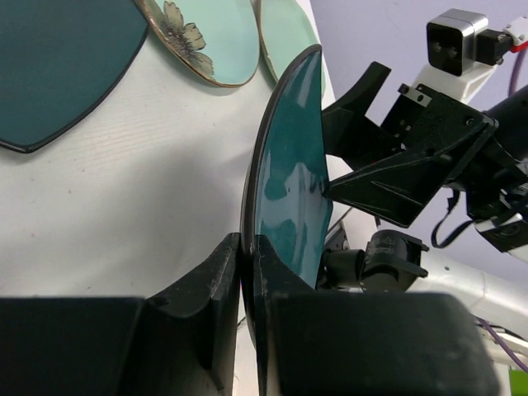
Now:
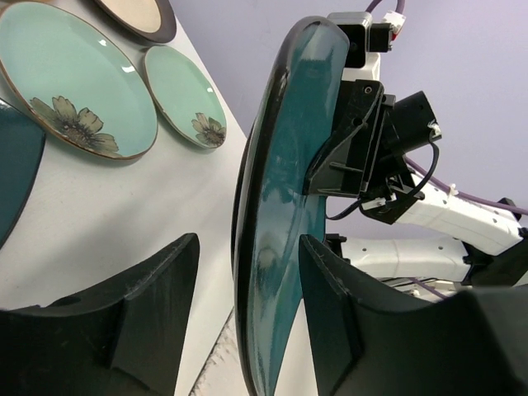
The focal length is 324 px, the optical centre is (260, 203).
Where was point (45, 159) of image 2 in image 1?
[142, 55]
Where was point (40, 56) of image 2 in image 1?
out of view
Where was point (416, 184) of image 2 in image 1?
out of view
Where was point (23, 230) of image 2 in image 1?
[103, 118]
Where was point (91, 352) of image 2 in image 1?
on the gripper
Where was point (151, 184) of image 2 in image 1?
[235, 122]
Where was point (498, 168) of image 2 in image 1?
out of view
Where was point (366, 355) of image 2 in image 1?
on the gripper
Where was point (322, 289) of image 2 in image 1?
on the gripper
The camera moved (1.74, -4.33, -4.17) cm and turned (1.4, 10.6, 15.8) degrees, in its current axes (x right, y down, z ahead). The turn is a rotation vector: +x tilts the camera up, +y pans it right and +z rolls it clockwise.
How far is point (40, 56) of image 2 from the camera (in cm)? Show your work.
Same point in image 1: out of view, so can't triangulate
Estimated depth ≈ 35.6 cm
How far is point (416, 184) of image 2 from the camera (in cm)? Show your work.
Same point in image 1: out of view, so can't triangulate
Estimated depth ≈ 40.2 cm
